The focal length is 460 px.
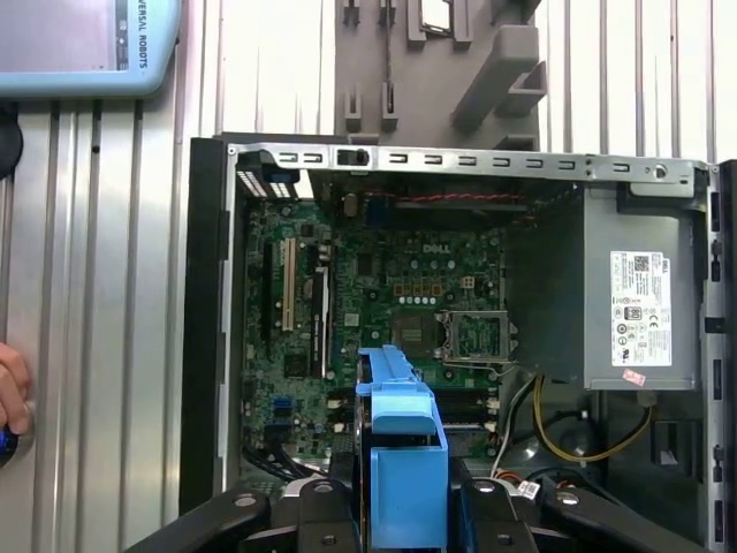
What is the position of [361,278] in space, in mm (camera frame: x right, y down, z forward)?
(-4, -3, 438)

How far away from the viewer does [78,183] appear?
1.462 feet

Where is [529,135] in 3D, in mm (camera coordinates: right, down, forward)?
(153, -137, 426)

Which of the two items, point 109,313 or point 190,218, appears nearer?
point 190,218

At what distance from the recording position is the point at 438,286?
433 mm

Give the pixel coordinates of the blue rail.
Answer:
(404, 455)

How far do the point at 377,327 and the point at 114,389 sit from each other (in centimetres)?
26.2

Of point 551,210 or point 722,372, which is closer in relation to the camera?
point 722,372

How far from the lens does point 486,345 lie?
43.9 cm

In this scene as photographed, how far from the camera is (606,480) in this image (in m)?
0.44

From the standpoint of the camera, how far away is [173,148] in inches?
17.81

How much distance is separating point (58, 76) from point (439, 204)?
0.38 m

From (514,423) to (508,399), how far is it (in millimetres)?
23

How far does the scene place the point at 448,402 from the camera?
43.2 cm

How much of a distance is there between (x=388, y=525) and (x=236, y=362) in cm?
24.8

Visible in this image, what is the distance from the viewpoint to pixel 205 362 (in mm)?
273

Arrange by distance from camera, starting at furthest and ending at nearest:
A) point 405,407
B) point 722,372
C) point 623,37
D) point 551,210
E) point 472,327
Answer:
point 623,37
point 472,327
point 551,210
point 722,372
point 405,407

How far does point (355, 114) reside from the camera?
0.43 metres
